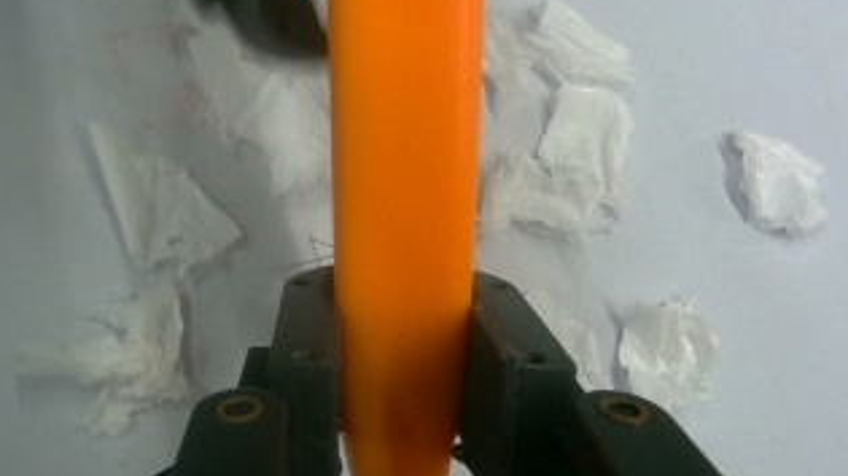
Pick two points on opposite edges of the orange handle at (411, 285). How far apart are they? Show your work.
Physical span ≈ 2.1 cm
Endpoints: (335, 285), (469, 285)
Span in the image = 469 - 335 = 134 px
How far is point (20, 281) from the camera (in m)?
0.19
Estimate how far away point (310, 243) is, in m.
0.21
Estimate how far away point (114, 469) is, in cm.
17.9
